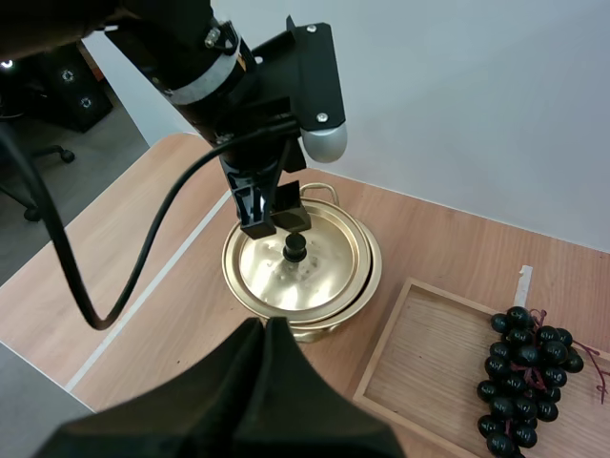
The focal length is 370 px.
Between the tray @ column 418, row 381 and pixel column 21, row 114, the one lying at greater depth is pixel column 21, row 114.
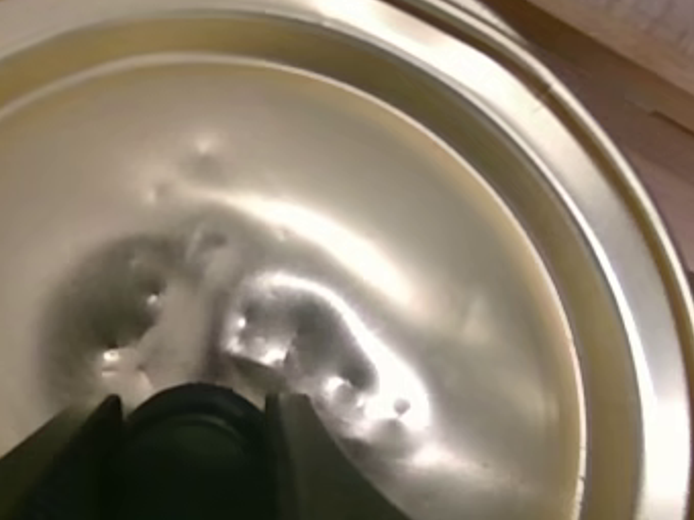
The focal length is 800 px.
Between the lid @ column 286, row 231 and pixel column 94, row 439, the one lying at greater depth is the lid @ column 286, row 231.
